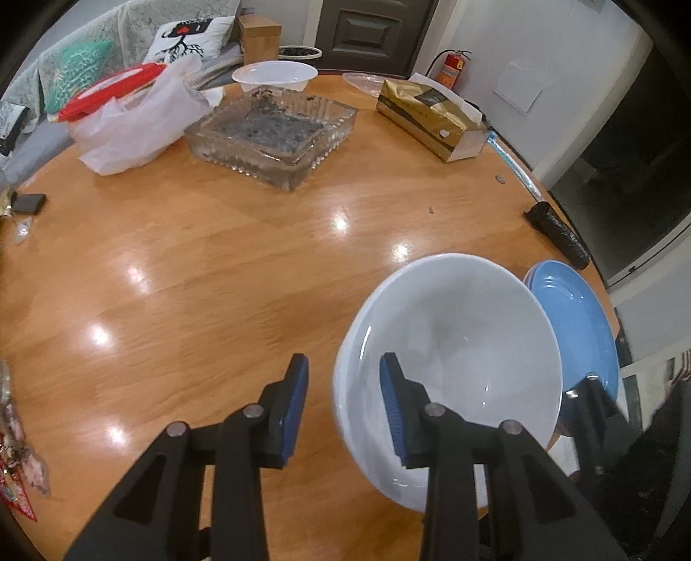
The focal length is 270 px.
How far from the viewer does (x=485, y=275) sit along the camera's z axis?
126 millimetres

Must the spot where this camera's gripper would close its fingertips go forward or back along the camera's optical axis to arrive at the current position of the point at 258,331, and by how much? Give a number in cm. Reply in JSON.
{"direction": "forward", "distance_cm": 5.6}

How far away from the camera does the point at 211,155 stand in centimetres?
23.4

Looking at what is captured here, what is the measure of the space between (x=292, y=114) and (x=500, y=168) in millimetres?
354

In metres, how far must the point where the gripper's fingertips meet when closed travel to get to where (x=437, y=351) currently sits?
0.06

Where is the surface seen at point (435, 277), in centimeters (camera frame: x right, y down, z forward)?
(4.5, -0.7, 12.6)

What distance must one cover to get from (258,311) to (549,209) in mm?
398

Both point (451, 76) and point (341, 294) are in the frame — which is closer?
point (341, 294)

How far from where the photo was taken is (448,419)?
0.231 ft

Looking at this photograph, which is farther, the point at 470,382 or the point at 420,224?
the point at 420,224

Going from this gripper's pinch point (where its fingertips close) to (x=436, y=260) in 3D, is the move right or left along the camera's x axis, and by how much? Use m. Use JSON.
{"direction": "right", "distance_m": 0.043}

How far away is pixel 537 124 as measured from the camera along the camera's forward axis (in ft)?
3.47

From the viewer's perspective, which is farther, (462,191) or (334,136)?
(462,191)

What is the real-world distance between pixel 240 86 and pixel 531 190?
556 millimetres

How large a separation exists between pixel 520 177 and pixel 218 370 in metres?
0.53

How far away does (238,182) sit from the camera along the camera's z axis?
0.24 m

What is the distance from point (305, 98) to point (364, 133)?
9.7 centimetres

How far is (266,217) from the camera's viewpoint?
0.23m

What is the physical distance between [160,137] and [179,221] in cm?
11.5

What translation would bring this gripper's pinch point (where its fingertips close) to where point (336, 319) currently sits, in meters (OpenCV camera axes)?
(-0.006, -0.013, 0.071)

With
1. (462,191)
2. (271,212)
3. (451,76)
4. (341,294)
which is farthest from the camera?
(451,76)

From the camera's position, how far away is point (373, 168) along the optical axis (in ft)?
0.95

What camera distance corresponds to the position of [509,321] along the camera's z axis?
0.429 feet

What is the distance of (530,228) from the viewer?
31.2cm

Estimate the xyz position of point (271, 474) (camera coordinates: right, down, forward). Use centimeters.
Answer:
(-4.9, 12.5, 14.4)

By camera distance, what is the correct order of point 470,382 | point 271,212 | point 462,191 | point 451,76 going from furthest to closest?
point 451,76
point 462,191
point 271,212
point 470,382

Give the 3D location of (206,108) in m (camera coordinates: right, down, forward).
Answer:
(-0.177, -0.234, 0.245)
